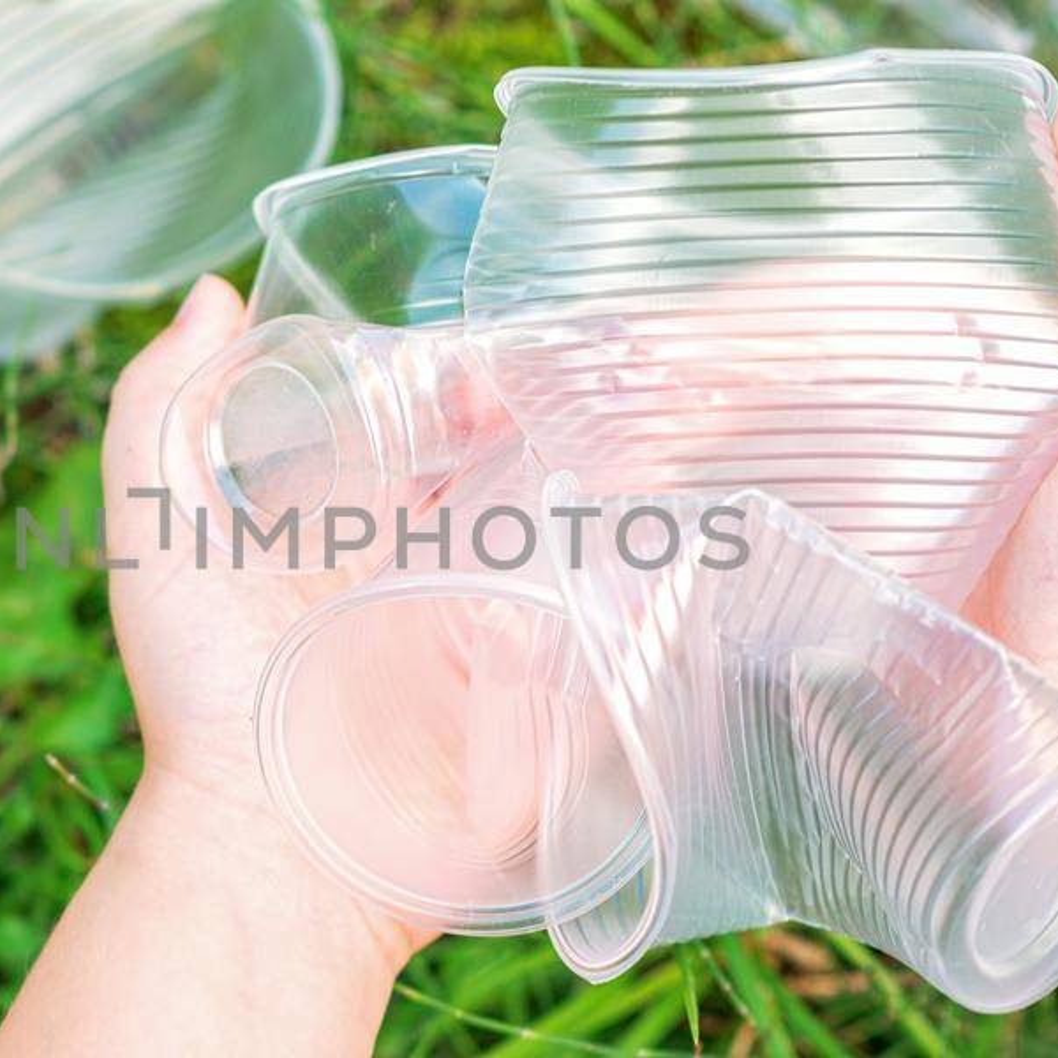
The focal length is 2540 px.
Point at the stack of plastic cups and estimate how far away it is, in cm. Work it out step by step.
Location: (683, 402)
Endpoints: (623, 968), (817, 64)
Span in pixels = sqrt((817 - 623)^2 + (968 - 64)^2) = 925 px
Real span: about 15.0 cm
Distance from the camera = focal length * real span / span in pixels = 2540 * 15.0 / 925 = 41.2 cm
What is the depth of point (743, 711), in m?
0.408
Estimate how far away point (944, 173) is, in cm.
41.0
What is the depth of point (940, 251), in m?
0.406
